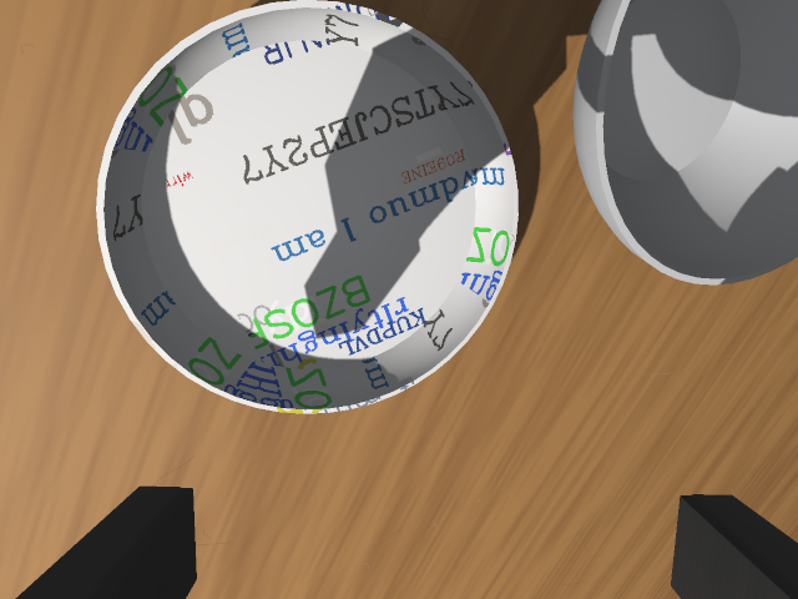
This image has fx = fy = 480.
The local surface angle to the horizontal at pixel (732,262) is 75°.
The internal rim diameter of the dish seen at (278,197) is 10.8 cm.
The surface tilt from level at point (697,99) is 0°.
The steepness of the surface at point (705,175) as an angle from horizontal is 47°.
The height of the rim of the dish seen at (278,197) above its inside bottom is 1.6 cm.
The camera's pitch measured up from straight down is 27°.
